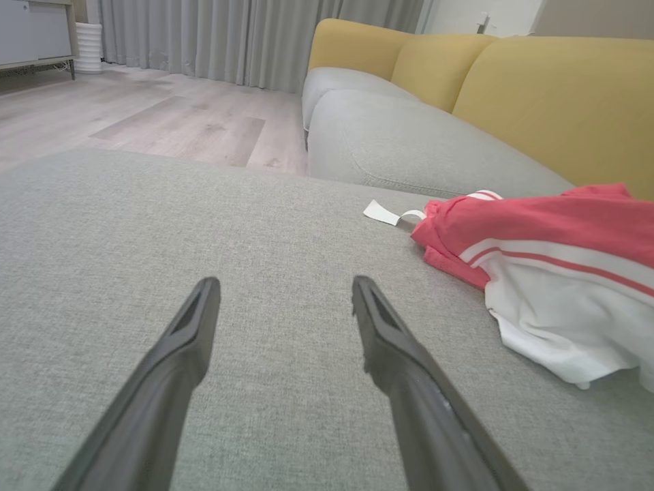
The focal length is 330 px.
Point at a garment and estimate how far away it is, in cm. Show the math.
Position in the image: (570, 272)
Edges: (566, 191), (566, 380)
Size in the image = 380 - 191 = 189 px
True size ≈ 11.0 cm
Distance = focal length * true size / size in the image = 330 * 11.0 / 189 = 19.2 cm
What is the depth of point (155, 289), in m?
0.21
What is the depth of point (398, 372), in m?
0.08
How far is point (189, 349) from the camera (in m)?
0.08
